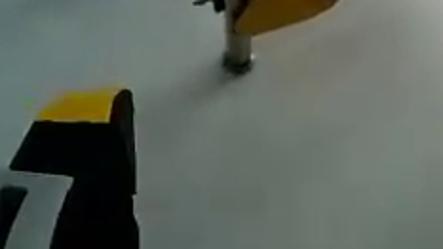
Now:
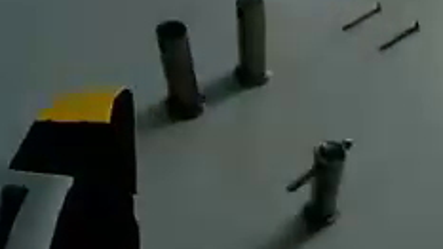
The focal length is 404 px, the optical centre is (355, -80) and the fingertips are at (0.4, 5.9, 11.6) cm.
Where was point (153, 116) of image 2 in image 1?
out of view
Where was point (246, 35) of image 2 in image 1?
out of view
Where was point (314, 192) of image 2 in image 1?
[229, 30]
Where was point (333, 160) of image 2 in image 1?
out of view
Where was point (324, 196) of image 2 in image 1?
[238, 36]
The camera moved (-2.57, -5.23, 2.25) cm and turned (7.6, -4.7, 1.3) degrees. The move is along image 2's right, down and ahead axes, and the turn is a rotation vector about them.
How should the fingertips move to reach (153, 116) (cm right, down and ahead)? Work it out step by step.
Same point in image 1: out of view, so can't triangulate
Estimated depth ≈ 21.4 cm
Right of the camera ≈ -13.0 cm
Down from the camera ≈ 12.6 cm
Offset = (right, down, depth) − fingertips = (-13.0, 12.6, 21.4) − (0.4, 5.9, 11.6) = (-13.4, 6.7, 9.8) cm
Between the fingers? no
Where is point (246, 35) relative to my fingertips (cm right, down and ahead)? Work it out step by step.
Same point in image 1: out of view, so can't triangulate
Estimated depth ≈ 24.7 cm
Right of the camera ≈ -7.1 cm
Down from the camera ≈ 7.4 cm
Offset = (right, down, depth) − fingertips = (-7.1, 7.4, 24.7) − (0.4, 5.9, 11.6) = (-7.5, 1.5, 13.1) cm
Between the fingers? no
